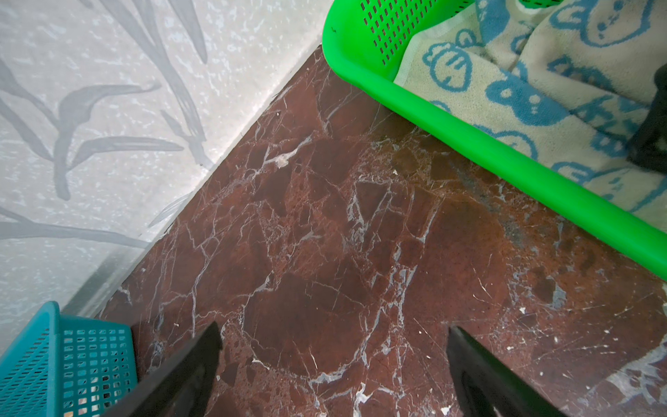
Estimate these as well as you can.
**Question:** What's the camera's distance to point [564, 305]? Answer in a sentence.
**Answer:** The depth of point [564, 305] is 17.6cm.

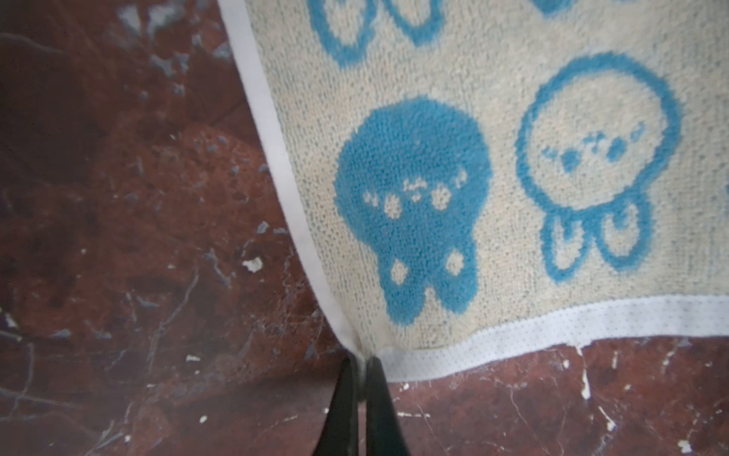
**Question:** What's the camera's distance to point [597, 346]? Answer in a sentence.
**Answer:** The depth of point [597, 346] is 10.2cm.

